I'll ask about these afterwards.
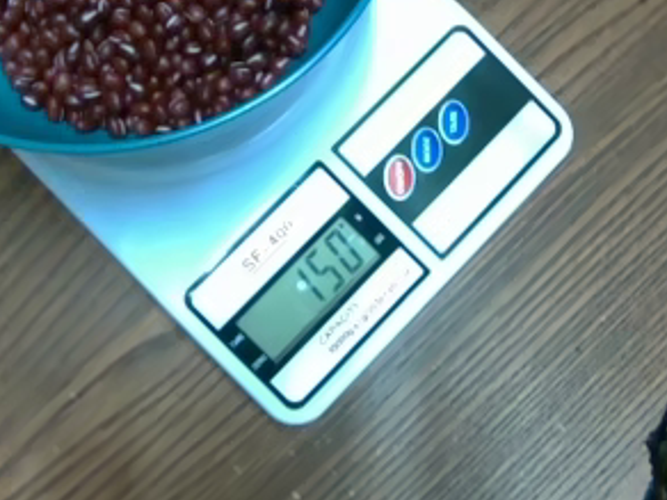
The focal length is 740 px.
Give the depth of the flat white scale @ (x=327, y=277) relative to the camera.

10.2 inches.

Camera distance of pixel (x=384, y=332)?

Roughly 10.3 inches from the viewpoint.

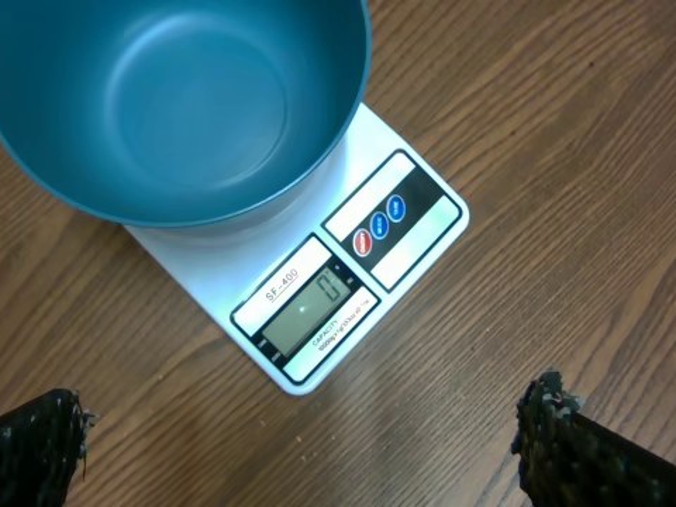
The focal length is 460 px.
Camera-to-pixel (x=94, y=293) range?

Its depth is about 10.4 inches.

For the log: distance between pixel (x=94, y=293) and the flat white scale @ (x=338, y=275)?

Around 5.8 inches.

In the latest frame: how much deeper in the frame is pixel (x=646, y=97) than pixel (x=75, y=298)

Around 2.2 inches deeper.

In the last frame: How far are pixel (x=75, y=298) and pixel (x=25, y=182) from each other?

Around 3.3 inches.

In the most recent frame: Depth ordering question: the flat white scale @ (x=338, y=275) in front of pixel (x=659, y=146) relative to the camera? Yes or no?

yes

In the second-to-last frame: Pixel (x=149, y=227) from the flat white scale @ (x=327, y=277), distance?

roughly 2.5 inches

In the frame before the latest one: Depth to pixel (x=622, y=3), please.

It's roughly 11.6 inches from the lens.

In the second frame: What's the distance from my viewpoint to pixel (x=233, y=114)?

10.0 inches or so.

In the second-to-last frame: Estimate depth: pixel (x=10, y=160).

10.9 inches from the camera.

